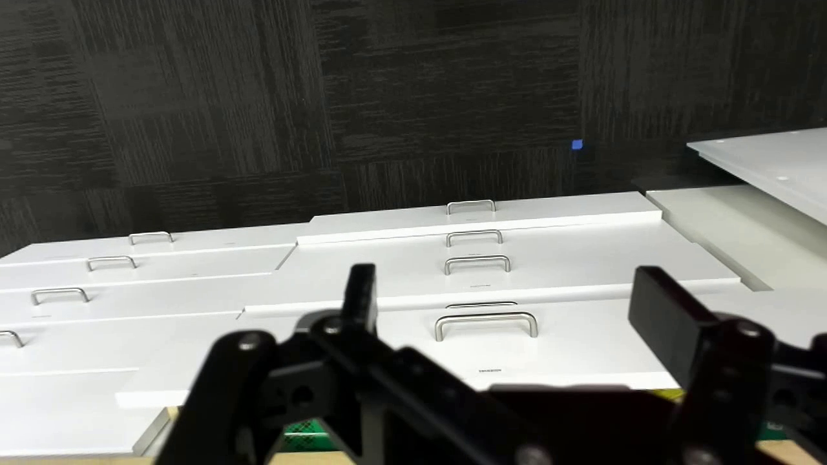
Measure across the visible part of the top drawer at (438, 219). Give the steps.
Actual span: about 76.5 cm
Endpoints: (305, 228), (653, 205)
Apparent span = sqrt((653 - 305)^2 + (228 - 205)^2) = 349 px
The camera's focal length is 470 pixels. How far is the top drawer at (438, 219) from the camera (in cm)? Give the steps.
Depth = focal length * actual span / apparent span = 470 * 76.5 / 349 = 103.0 cm
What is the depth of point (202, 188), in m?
1.300
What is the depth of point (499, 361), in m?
0.473
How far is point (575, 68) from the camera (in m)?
1.119
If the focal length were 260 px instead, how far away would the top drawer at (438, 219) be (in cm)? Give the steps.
Depth = focal length * actual span / apparent span = 260 * 76.5 / 349 = 57.0 cm
